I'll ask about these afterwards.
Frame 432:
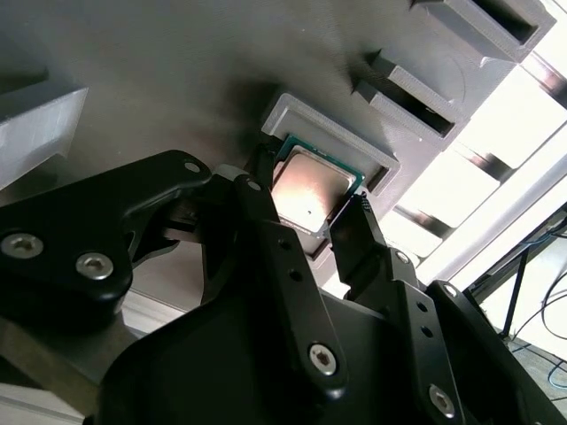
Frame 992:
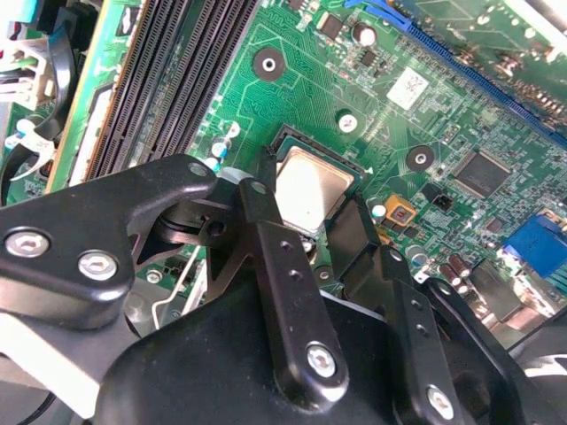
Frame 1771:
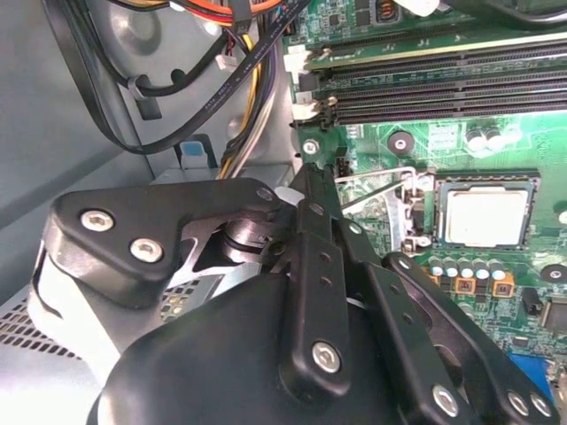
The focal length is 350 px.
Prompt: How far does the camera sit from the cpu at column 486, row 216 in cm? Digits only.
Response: 16.4

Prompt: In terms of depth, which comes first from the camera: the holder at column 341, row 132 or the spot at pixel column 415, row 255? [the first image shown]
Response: holder at column 341, row 132

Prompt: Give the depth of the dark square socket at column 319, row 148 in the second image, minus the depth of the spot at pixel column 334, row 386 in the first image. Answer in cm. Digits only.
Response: 8.6

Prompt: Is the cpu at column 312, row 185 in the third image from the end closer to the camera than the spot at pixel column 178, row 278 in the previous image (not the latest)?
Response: yep

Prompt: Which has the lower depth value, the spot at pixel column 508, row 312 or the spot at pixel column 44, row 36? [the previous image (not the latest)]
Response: spot at pixel column 44, row 36

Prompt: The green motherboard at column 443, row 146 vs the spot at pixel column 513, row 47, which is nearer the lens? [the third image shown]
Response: spot at pixel column 513, row 47

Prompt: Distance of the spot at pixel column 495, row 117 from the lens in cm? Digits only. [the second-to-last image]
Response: 14.3

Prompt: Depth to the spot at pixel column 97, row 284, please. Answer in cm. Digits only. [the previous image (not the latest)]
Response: 6.0

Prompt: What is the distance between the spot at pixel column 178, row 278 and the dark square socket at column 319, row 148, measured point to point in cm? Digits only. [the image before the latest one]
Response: 9.2

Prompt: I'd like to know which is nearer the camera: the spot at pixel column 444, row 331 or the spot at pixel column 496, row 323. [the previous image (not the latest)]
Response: spot at pixel column 444, row 331

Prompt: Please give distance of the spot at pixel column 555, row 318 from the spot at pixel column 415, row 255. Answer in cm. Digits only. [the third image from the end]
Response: 143.6

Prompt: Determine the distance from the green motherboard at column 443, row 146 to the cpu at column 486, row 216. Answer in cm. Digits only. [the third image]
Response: 4.0

